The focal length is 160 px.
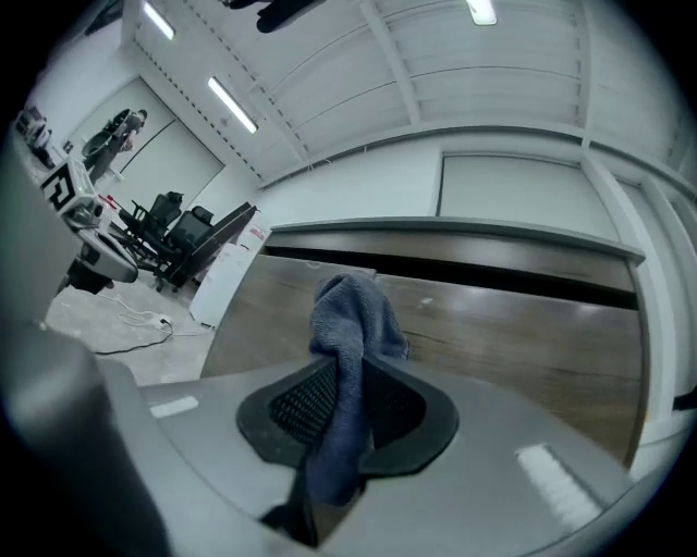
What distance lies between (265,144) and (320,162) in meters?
1.269

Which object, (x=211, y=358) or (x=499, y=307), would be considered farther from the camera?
(x=211, y=358)

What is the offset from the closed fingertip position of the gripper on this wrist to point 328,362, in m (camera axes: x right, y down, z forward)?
(-0.009, 0.001, -0.015)

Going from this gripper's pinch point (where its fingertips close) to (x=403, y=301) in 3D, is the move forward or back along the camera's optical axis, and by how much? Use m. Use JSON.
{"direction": "forward", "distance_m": 0.081}

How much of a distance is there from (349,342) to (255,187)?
4363 millimetres

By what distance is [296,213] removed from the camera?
1.718m

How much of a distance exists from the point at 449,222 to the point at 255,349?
37.8 cm

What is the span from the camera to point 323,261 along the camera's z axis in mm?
297

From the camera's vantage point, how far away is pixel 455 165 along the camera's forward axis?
50.79 inches

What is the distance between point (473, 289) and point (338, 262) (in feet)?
0.666

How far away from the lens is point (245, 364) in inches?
9.93

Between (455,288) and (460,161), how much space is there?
6.141 feet

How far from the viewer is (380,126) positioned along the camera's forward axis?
62.61 inches

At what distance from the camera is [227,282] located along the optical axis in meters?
1.321

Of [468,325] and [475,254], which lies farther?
[475,254]

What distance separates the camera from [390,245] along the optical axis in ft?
0.767

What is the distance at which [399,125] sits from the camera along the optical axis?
148.9cm

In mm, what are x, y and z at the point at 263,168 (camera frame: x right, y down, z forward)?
(-1959, -2298, 2894)

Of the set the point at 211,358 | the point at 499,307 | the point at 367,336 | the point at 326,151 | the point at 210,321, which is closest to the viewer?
the point at 367,336

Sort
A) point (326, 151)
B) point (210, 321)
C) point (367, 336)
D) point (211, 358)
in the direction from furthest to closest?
point (326, 151) → point (210, 321) → point (211, 358) → point (367, 336)

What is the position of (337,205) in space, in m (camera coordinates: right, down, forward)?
(-0.155, -0.638, 1.427)

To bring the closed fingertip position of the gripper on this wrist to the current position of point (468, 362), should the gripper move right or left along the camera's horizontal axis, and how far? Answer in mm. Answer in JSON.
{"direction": "right", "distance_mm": 116}

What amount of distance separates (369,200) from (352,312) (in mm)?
1302

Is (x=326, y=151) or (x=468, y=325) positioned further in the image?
(x=326, y=151)

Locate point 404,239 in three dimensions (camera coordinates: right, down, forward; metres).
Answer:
(0.072, -0.050, 0.227)

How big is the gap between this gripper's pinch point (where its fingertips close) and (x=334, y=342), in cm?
1.2

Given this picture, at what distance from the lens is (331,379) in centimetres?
9.4
